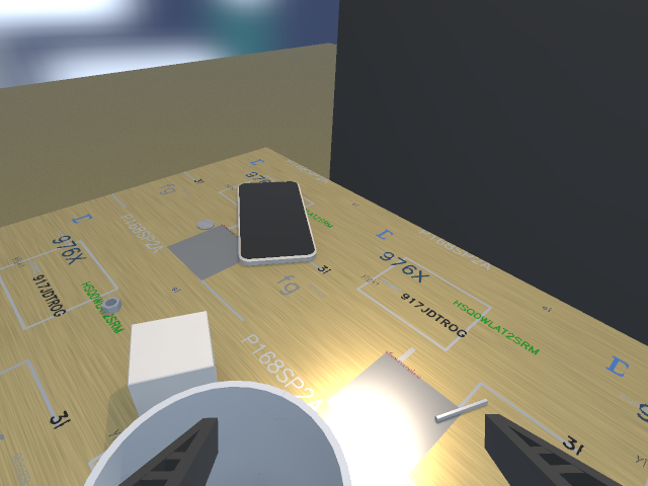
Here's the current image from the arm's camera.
Q: please estimate depth for the spot at column 562, row 13
[mm] Tell me briefly.
A: Relative to the camera, the spot at column 562, row 13 sits at a depth of 430mm.
Q: please estimate depth for the coin @ column 206, row 224
[mm] Tell me briefly.
A: Relative to the camera, the coin @ column 206, row 224 sits at a depth of 458mm.
Q: please estimate depth for the phone @ column 273, row 224
[mm] Tell me briefly.
A: Relative to the camera, the phone @ column 273, row 224 sits at a depth of 453mm.
